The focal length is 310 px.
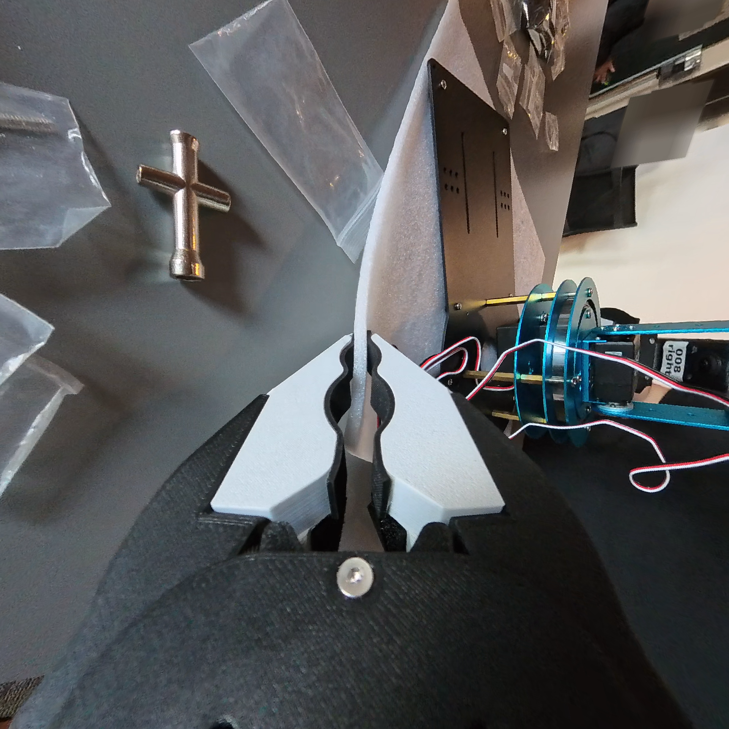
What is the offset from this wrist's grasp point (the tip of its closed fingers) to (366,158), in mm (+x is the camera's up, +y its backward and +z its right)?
(93, -7, 2)

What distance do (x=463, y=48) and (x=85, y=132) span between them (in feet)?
0.858

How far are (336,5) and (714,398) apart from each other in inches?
10.28

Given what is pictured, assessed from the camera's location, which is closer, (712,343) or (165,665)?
(165,665)

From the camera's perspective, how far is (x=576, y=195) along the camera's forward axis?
2001 millimetres

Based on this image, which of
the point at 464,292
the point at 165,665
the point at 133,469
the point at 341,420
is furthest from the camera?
the point at 464,292

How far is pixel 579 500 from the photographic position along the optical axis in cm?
34.8

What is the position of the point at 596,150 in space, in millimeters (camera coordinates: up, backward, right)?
(1459, -2085, 1583)

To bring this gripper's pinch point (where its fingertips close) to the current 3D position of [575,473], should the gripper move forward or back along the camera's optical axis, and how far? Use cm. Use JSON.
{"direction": "forward", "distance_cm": 21.6}

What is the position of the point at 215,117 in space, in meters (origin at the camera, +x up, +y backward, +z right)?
(0.088, -0.109, -0.053)

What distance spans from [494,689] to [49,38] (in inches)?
6.53

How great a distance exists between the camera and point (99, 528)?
91 millimetres

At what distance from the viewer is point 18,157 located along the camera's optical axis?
0.074 metres

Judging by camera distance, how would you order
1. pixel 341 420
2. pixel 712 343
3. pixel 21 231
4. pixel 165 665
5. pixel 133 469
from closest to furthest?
1. pixel 165 665
2. pixel 21 231
3. pixel 133 469
4. pixel 341 420
5. pixel 712 343

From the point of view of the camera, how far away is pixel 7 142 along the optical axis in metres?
0.072

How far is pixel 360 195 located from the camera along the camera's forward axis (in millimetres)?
158

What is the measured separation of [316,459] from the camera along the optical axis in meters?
0.075

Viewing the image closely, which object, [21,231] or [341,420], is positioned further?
[341,420]

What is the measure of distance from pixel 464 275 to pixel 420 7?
6.50 inches

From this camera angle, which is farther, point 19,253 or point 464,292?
point 464,292

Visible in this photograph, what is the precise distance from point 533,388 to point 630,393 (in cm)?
5.4

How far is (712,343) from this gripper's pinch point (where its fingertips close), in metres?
0.334

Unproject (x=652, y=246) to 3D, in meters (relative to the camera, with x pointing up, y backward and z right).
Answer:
(0.846, -2.203, 2.077)

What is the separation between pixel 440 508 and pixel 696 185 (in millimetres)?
3417

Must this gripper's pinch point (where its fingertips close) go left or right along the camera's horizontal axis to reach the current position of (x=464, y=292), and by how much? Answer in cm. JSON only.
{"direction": "right", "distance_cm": 7.5}

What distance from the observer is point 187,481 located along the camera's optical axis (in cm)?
7.0

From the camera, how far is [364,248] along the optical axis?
0.502 ft
